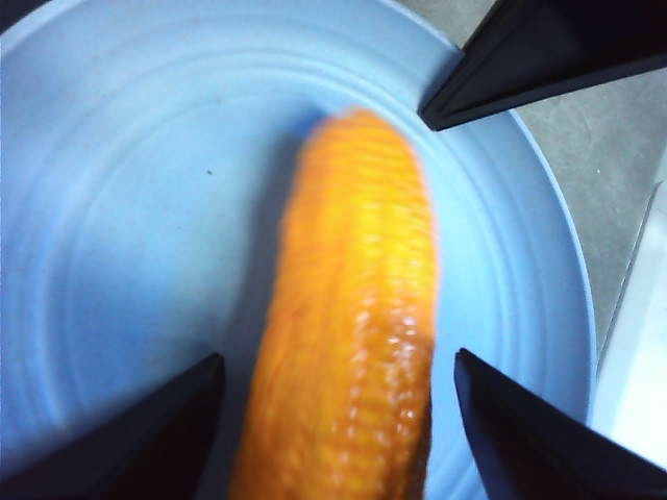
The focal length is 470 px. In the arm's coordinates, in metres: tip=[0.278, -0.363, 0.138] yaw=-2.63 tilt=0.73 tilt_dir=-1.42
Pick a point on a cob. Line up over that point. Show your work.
Cob: pixel (354, 343)
Going straight down, the gripper lands at: (345, 364)
Gap right in the picture ≈ -0.003 m
Gap up in the picture ≈ 0.003 m
Picture right, in the arm's axes = (cos(yaw), sin(yaw)) = (cos(-2.63), sin(-2.63)) = (-0.872, -0.490)
Picture up, in the arm's axes = (-sin(yaw), cos(yaw)) = (0.490, -0.872)
Move = gap right × picture right + gap up × picture up = -0.003 × (-0.872, -0.490) + 0.003 × (0.490, -0.872) = (0.004, -0.001) m
Target = tip + move = (0.278, -0.363) + (0.004, -0.001) = (0.282, -0.364) m
Distance to move = √(0.004² + (-0.001)²) = 0.004 m
Lined up already (within 0.02 m)? 0.004 < 0.02, so yes
